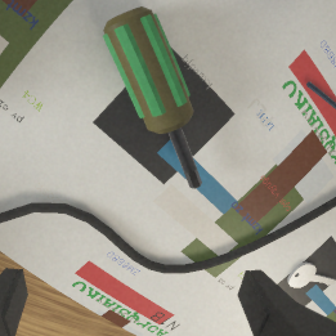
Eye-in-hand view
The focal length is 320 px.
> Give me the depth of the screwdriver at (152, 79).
12.9 centimetres
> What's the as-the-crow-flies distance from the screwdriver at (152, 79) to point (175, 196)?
7.4 centimetres
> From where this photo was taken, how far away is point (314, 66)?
16.3 centimetres
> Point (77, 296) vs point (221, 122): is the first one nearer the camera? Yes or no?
No
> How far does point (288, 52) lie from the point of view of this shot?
15.8 centimetres
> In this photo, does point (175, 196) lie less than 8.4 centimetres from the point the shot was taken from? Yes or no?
No
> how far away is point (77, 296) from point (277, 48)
19.9 centimetres
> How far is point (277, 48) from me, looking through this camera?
15.6 centimetres
